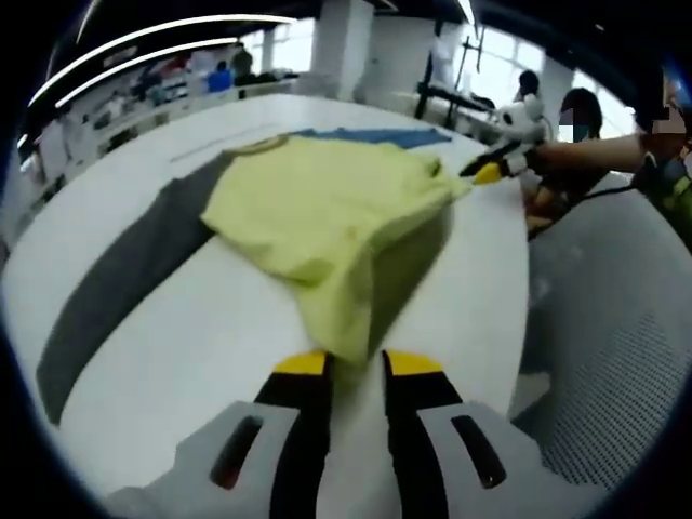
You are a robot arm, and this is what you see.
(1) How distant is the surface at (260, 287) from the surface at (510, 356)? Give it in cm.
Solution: 19.6
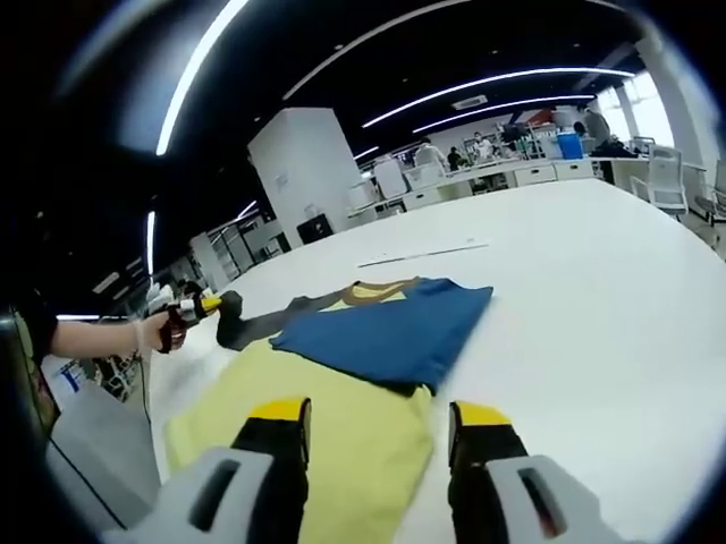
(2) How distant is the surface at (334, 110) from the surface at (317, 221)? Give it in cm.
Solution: 216.3
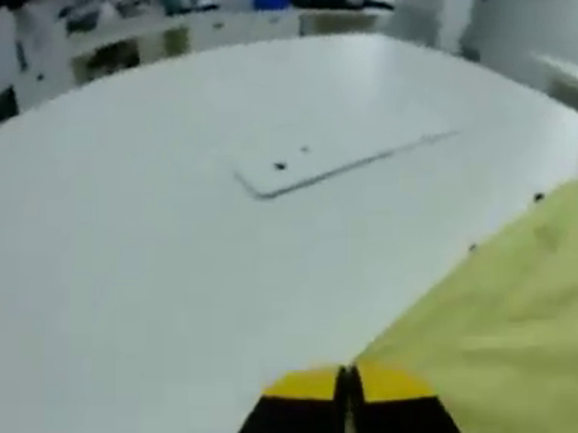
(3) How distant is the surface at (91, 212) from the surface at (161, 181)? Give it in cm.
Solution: 6.5
